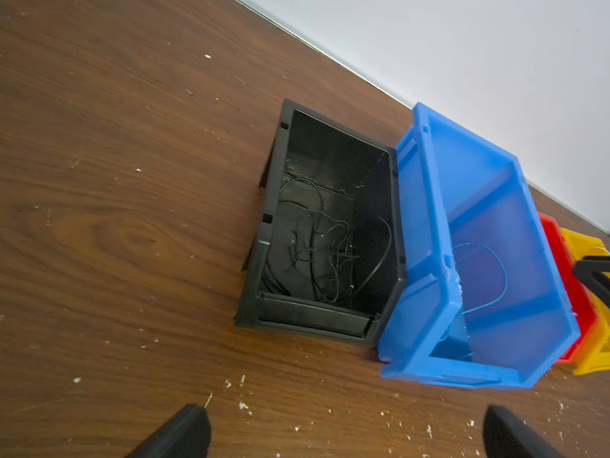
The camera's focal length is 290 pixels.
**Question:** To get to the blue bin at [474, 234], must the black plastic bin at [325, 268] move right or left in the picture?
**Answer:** right

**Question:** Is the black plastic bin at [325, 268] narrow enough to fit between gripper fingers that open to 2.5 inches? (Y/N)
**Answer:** N

